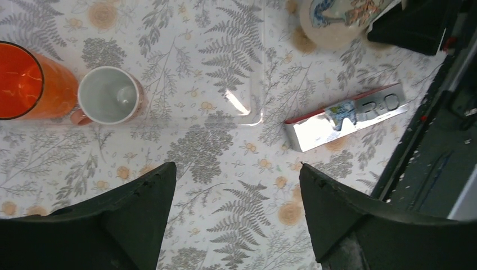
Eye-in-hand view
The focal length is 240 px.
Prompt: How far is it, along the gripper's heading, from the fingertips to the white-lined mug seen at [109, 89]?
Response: That'd be 18.9 cm.

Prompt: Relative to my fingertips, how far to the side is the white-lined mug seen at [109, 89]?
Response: From here, 18.2 cm left.

